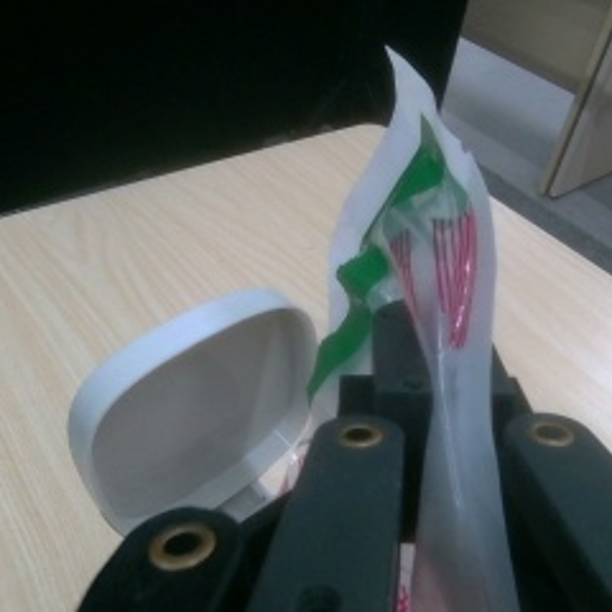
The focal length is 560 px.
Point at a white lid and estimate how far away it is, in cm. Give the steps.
Position in the image: (187, 414)
Opposite edges: (81, 477), (312, 345)
Size in the image = √((312 - 81)² + (477 - 345)²) = 266 px
True size ≈ 7.3 cm
Distance from the camera = focal length × true size / size in the image = 560 × 7.3 / 266 = 15.4 cm
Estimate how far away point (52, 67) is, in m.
0.53
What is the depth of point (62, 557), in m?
0.26
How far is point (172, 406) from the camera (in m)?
0.15
